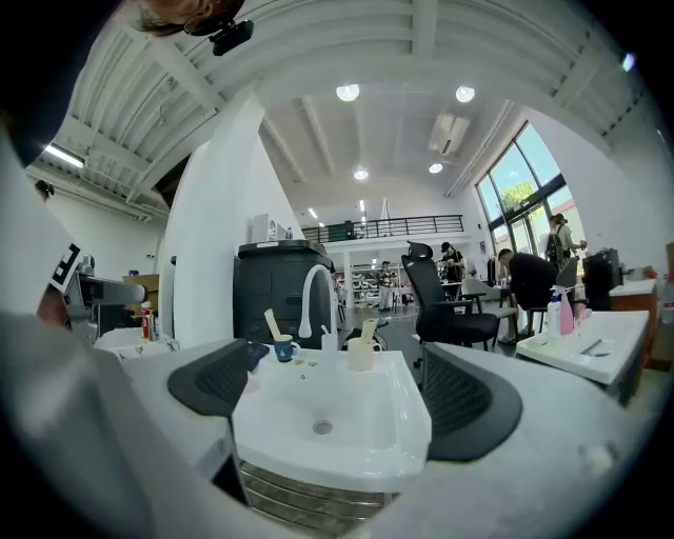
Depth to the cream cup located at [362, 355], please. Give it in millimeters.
465 millimeters or so.

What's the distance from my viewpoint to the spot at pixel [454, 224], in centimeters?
Maybe 529.2 centimeters.

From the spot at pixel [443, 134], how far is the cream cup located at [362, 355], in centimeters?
I get 568.5 centimeters.

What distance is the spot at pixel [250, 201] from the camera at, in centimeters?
The depth is 205.8 centimeters.

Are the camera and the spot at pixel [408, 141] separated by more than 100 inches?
Yes

